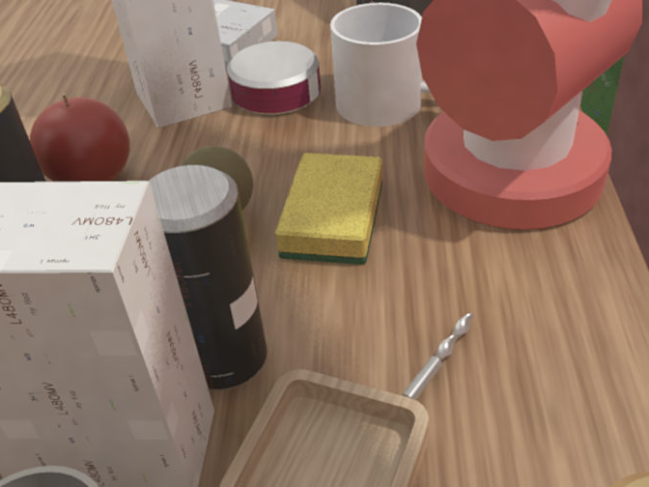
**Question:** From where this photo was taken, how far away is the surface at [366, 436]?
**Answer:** 41.5 cm.

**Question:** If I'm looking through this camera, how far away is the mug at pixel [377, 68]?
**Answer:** 61.6 cm.

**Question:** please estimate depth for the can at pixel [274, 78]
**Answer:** 65.9 cm.

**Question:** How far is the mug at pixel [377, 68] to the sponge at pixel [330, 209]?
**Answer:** 15.3 cm.

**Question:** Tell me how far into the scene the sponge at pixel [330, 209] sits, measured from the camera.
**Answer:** 53.2 cm.

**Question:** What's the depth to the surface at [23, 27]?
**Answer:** 85.1 cm.

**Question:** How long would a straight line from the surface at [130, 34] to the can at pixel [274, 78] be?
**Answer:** 12.5 cm.

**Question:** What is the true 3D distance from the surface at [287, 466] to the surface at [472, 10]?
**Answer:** 29.6 cm.

